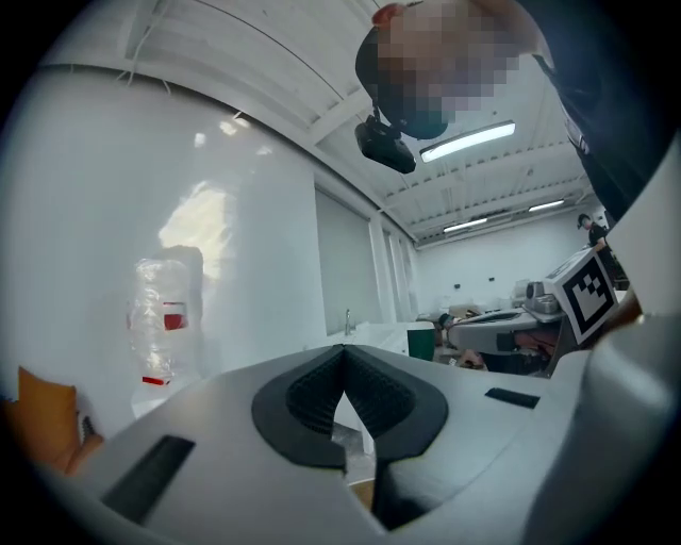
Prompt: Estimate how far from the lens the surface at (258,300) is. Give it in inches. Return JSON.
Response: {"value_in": 37.1}

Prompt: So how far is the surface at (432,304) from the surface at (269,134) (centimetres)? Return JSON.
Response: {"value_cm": 545.8}

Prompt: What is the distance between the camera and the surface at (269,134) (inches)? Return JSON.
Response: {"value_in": 47.1}

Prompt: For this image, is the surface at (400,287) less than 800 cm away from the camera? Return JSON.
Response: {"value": true}

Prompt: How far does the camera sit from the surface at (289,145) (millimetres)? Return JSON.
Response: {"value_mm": 1398}

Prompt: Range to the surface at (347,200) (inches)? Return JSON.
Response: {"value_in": 91.1}

